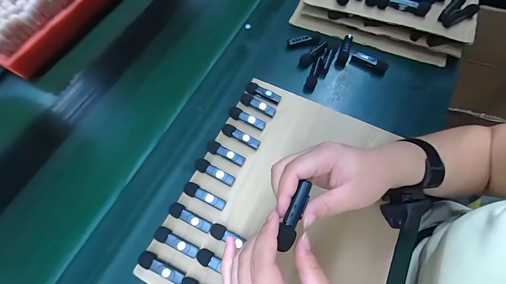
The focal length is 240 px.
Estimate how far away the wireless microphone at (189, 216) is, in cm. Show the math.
Opposite edges: (169, 206), (210, 227)
Real size across the view: about 6.4 cm
Apparent size = sqrt((210 - 169)^2 + (227 - 206)^2) = 46 px
Distance from the camera = focal length * real size / apparent size = 240 * 6.4 / 46 = 33.4 cm
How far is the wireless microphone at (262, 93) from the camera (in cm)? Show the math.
Opposite edges: (247, 85), (279, 101)
Real size across the view: about 6.3 cm
Apparent size = sqrt((279 - 247)^2 + (101 - 85)^2) = 36 px
Distance from the camera = focal length * real size / apparent size = 240 * 6.3 / 36 = 42.0 cm
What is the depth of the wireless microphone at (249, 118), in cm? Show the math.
Opposite edges: (229, 110), (264, 127)
Real size across the view: about 6.4 cm
Apparent size = sqrt((264 - 229)^2 + (127 - 110)^2) = 39 px
Distance from the camera = focal length * real size / apparent size = 240 * 6.4 / 39 = 39.4 cm
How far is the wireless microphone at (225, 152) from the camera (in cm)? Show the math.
Opposite edges: (207, 144), (244, 162)
Real size across the view: about 6.3 cm
Apparent size = sqrt((244 - 207)^2 + (162 - 144)^2) = 41 px
Distance from the camera = focal length * real size / apparent size = 240 * 6.3 / 41 = 36.9 cm
